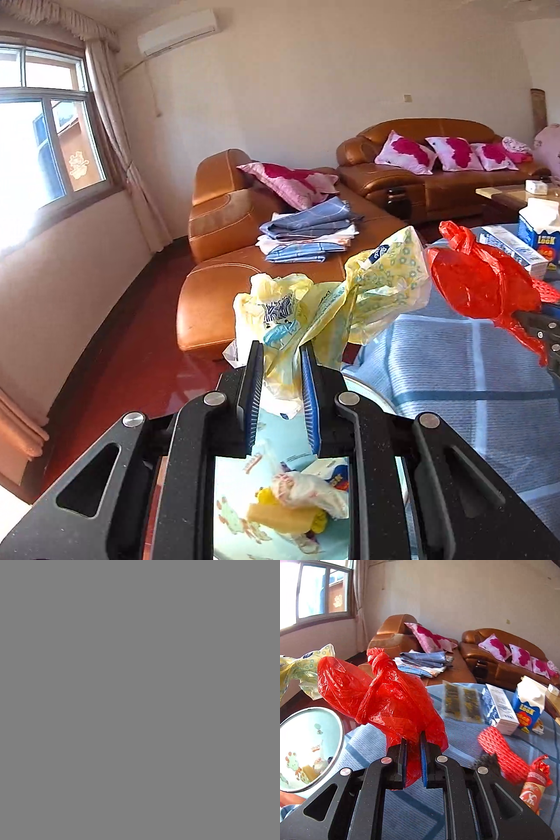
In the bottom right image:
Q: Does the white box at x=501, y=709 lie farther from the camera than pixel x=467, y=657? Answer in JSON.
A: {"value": false}
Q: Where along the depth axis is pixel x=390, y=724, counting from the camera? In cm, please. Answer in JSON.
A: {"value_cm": 9.8}
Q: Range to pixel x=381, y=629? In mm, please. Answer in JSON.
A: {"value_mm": 1275}
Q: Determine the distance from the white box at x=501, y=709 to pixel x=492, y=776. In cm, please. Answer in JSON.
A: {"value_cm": 21.9}
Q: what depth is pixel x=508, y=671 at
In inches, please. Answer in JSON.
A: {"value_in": 59.5}
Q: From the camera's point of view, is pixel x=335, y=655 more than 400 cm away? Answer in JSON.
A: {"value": false}
